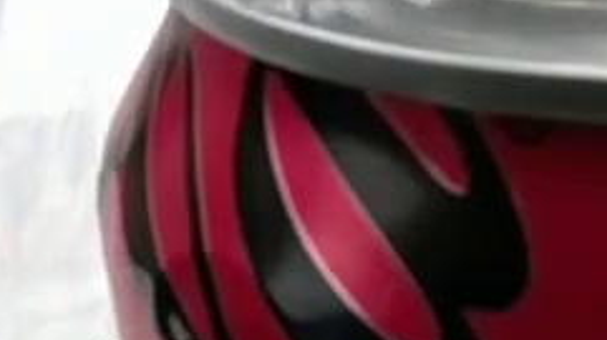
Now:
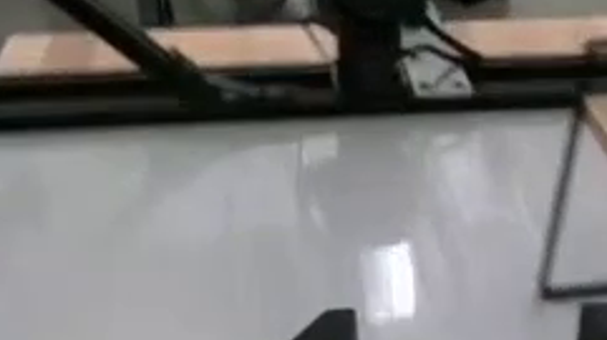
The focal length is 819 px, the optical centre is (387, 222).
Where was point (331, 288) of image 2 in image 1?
hidden
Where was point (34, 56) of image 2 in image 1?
out of view
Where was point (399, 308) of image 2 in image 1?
hidden
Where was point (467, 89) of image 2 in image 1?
out of view
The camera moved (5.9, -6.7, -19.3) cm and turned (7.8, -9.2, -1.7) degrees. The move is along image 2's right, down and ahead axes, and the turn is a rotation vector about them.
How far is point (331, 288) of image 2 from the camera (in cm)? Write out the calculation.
In image 1: hidden, so can't triangulate
Depth by eye ≈ 53.7 cm
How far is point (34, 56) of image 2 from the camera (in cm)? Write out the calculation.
In image 1: out of view, so can't triangulate
Depth by eye ≈ 73.8 cm
